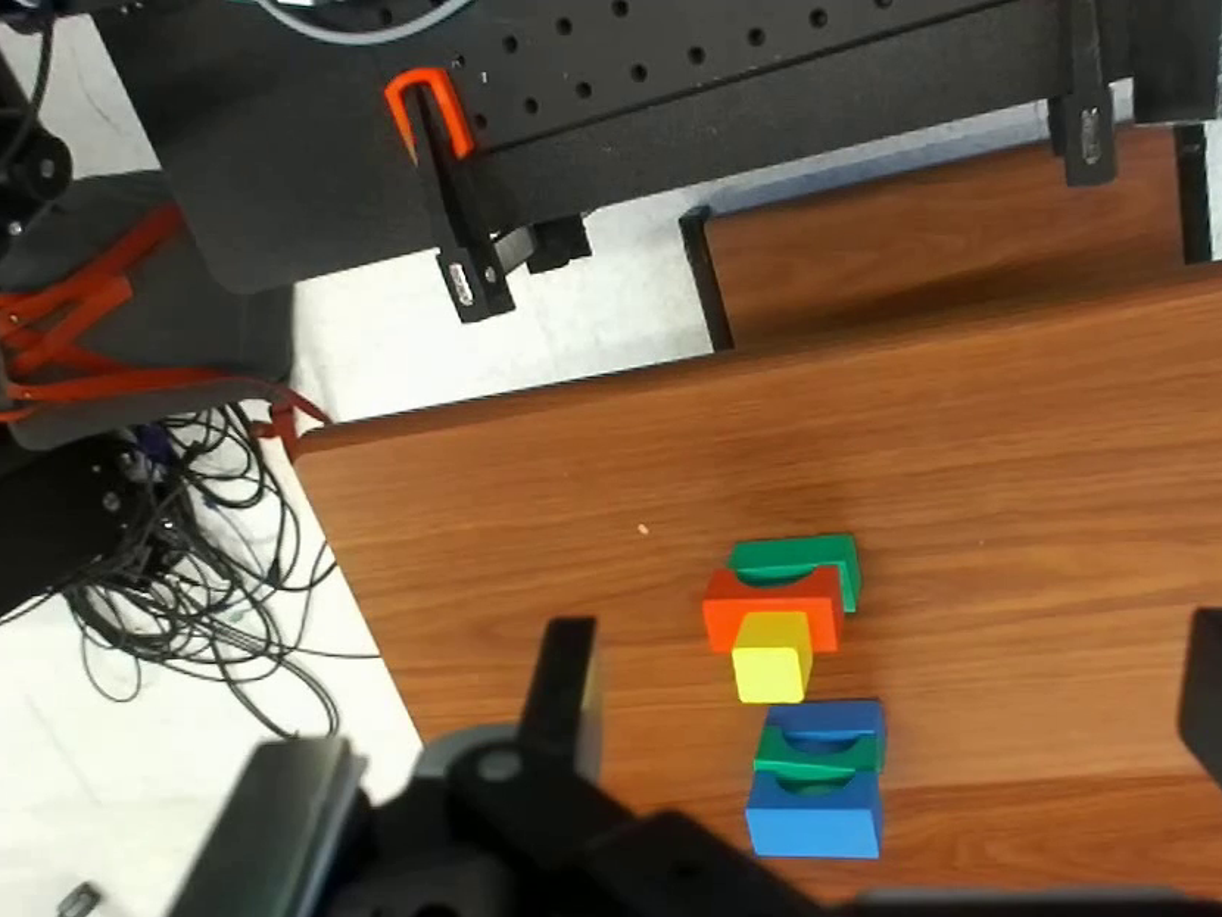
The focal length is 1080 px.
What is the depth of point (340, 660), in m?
1.712
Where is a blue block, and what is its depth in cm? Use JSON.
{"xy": [809, 819], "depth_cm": 50.5}
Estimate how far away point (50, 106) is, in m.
1.338
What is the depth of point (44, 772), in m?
2.036
